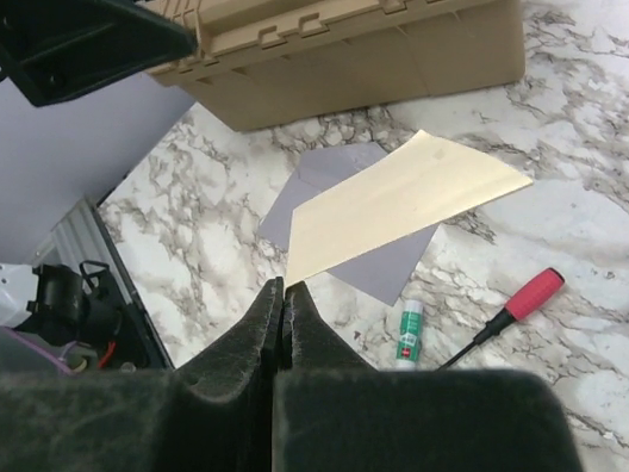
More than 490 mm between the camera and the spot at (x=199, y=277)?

yes

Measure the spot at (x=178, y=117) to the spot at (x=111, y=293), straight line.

The spot at (x=178, y=117) and the spot at (x=111, y=293) sit about 354 mm from each other.

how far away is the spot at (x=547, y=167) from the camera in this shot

The estimated depth of the spot at (x=547, y=167) from the camera is 481 mm.

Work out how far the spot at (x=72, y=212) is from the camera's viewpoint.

Measured from the camera, the spot at (x=72, y=212) is 853 mm away.

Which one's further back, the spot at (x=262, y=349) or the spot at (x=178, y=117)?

Of the spot at (x=262, y=349) and the spot at (x=178, y=117), the one sitting further away is the spot at (x=178, y=117).

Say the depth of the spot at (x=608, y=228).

In this image, the depth of the spot at (x=608, y=228) is roughly 433 mm.

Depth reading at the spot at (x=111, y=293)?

The spot at (x=111, y=293) sits 696 mm from the camera.

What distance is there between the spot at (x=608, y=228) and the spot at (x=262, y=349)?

The spot at (x=262, y=349) lies at a distance from the spot at (x=608, y=228) of about 446 mm.

